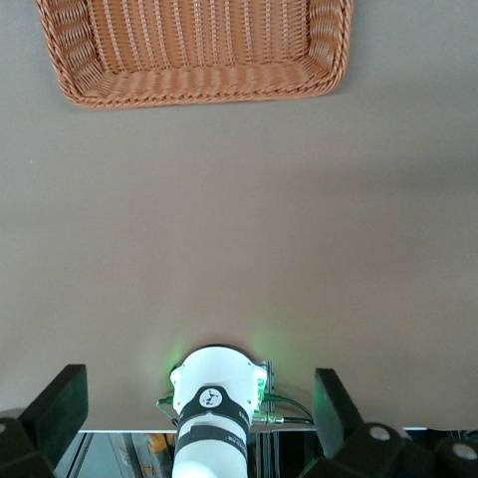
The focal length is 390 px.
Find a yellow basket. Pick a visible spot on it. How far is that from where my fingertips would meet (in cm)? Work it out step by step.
Where the fingertips would meet: at (201, 389), depth ≈ 16.4 cm
Yellow basket: at (121, 54), depth ≈ 49.7 cm
Ahead = object depth − fingertip depth = 49.7 − 16.4 = 33.3 cm
Right of the fingertips ≈ -12.5 cm
Down from the fingertips ≈ -30.7 cm
Total distance = √(ahead² + right² + down²) = √(33.3² + (-12.5)² + (-30.7)²) = 47.0 cm
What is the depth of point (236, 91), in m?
0.461
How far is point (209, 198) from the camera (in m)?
0.591
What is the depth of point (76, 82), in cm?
47.2
